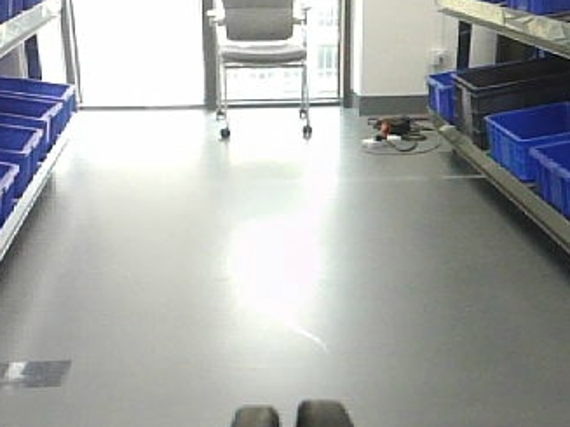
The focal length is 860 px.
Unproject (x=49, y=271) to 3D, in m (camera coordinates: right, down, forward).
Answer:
(-0.764, 0.188, 2.796)

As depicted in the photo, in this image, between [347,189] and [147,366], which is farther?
[347,189]

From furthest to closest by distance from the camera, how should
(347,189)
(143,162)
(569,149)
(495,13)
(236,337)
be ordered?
(143,162) > (347,189) > (495,13) > (569,149) > (236,337)

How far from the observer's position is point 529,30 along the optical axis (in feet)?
9.134

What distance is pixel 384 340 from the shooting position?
226.9cm

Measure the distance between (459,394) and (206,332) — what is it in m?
0.717

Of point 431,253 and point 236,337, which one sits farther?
point 431,253

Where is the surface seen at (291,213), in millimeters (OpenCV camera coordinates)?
(27, 0, 3344)

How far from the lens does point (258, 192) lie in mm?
3621

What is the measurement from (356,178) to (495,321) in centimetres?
150.5

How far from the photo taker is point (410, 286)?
8.582ft

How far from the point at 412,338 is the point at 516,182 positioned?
91.1 cm

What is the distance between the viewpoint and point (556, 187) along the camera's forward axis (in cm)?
254.5

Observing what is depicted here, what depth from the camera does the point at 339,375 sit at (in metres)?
2.094

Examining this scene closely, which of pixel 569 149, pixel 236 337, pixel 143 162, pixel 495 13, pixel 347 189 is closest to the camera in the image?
pixel 236 337

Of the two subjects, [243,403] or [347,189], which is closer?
[243,403]

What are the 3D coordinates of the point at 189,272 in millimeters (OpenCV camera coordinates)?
(-309, 191, 2759)

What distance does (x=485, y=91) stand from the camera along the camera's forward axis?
130.63 inches

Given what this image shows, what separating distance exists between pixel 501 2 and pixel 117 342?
1.797 meters

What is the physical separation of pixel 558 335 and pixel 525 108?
1264 mm

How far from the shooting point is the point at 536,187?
278.5cm

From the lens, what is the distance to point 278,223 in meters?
3.209

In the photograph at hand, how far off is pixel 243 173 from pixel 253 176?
6.4cm
